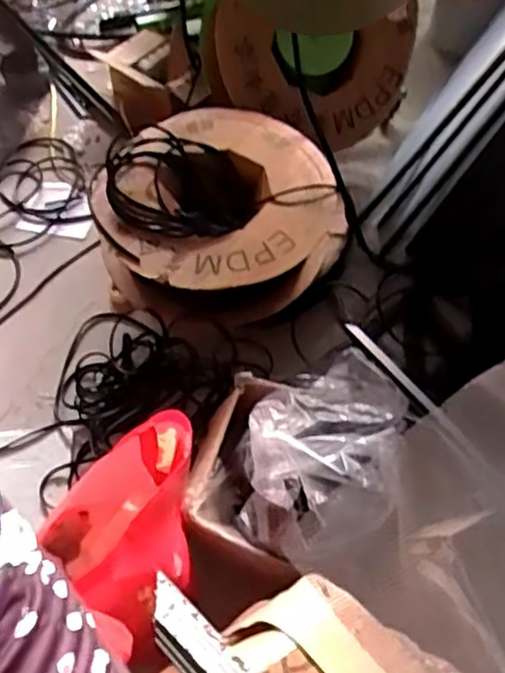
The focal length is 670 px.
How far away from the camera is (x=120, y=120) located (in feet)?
6.43

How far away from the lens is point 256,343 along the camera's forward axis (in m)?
1.42

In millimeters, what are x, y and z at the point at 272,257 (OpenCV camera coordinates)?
(39, -153, 1297)

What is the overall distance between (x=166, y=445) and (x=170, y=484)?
137 mm

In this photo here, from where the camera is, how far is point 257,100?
1602mm

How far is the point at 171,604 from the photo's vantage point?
1.789 ft

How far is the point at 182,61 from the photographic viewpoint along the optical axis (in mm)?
1968

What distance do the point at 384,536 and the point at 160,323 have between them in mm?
668

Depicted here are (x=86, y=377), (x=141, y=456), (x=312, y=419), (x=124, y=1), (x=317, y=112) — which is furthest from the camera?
(x=124, y=1)

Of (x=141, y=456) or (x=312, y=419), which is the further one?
(x=312, y=419)

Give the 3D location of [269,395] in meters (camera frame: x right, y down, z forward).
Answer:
(0.030, 0.104, 1.203)

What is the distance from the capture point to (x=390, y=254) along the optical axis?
1.60 m

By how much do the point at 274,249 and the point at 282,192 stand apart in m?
0.15

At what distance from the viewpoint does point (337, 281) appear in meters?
1.53

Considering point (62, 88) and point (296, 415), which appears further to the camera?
point (62, 88)

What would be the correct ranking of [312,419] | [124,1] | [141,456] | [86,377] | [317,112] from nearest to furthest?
[141,456] < [312,419] < [86,377] < [317,112] < [124,1]

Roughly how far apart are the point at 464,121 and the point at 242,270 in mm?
540

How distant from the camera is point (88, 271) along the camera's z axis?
1.58m

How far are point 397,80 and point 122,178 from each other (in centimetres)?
72.2

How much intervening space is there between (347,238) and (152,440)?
740 millimetres

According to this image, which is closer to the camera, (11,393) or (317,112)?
(11,393)

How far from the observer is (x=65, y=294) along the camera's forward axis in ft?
5.08

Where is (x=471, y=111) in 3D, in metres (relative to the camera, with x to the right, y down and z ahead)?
(0.425, -0.438, 1.319)
